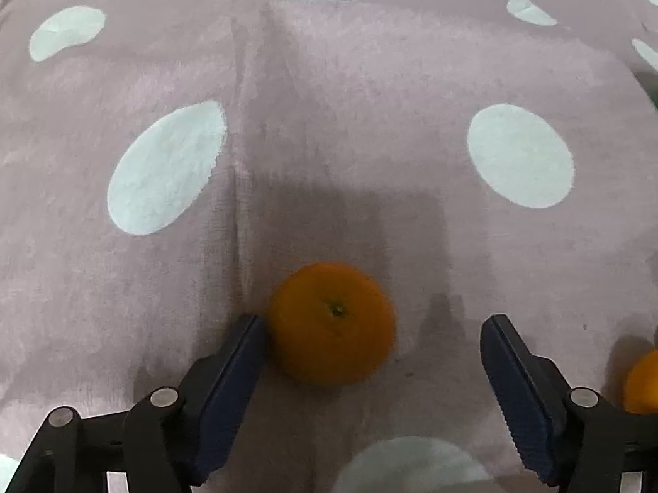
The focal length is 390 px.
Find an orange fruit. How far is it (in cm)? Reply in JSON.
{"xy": [331, 321], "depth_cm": 11.4}
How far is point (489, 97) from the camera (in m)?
0.23
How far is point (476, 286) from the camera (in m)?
0.17
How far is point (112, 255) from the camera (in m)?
0.13
